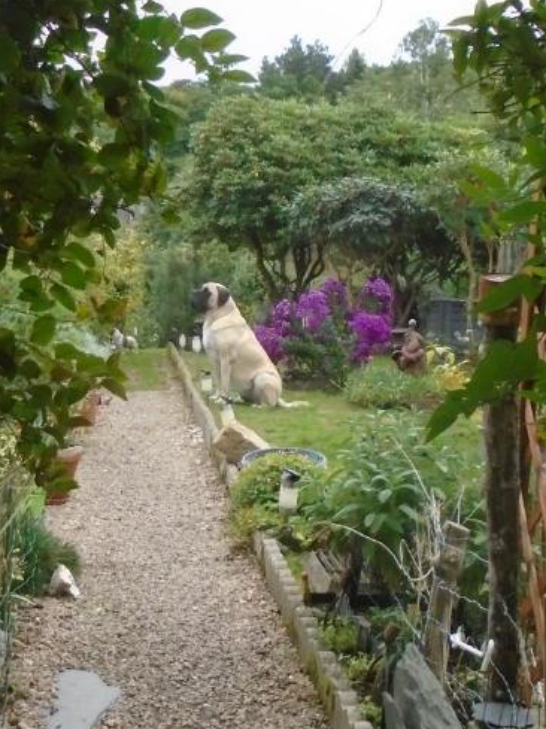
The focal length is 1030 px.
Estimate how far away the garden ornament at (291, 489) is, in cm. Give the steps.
Endpoints: (291, 469), (286, 515)
Physical span ≈ 34.6 cm
Span in the image = √((291 - 286)² + (515 - 469)²) = 46 px
Distance = focal length · physical span / span in the image = 1030 · 34.6 / 46 = 774.7 cm
